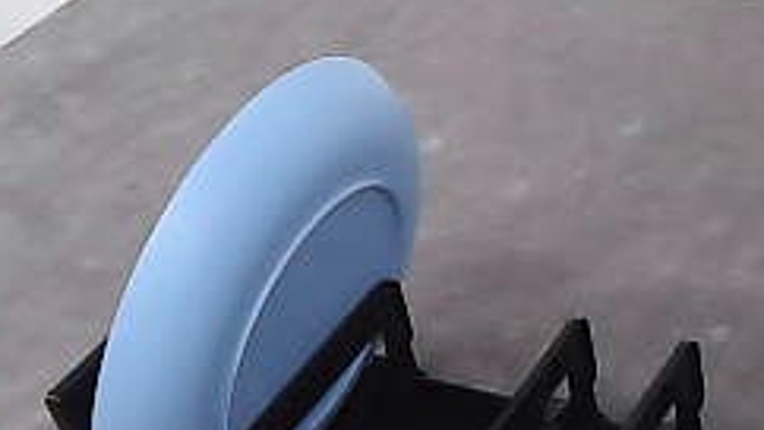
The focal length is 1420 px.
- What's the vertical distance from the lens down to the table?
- Around 42 cm
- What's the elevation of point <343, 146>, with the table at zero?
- Around 16 cm
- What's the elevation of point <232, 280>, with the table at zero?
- Around 15 cm
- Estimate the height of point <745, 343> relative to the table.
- Around 0 cm
